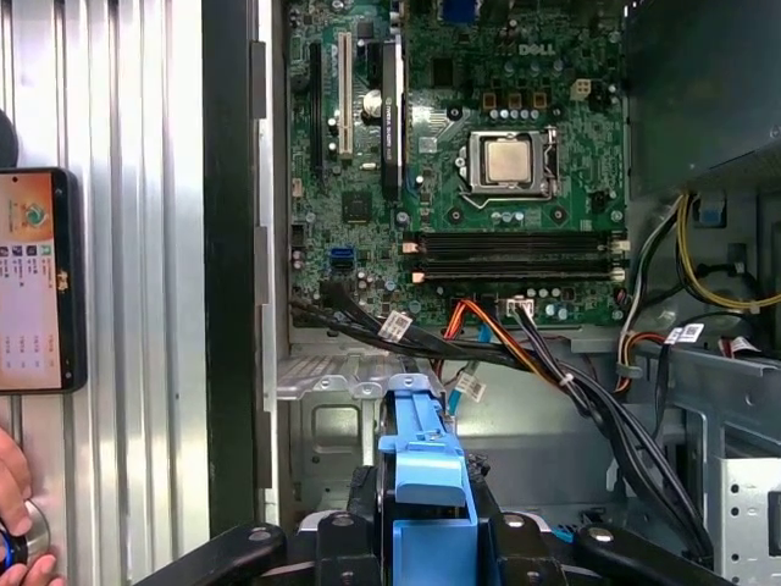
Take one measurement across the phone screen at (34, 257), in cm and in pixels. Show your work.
Actual span ≈ 15.8 cm
Edge pixels: (34, 173), (34, 388)
Apparent span = 388 − 173 = 215 px
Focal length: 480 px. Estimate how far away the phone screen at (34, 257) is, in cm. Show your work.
Depth = focal length × actual span / apparent span = 480 × 15.8 / 215 = 35.3 cm
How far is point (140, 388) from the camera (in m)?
0.37
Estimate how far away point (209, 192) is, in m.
0.19
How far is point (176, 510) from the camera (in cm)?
36.8
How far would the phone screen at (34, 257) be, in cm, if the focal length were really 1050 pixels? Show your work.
Depth = focal length × actual span / apparent span = 1050 × 15.8 / 215 = 77.2 cm
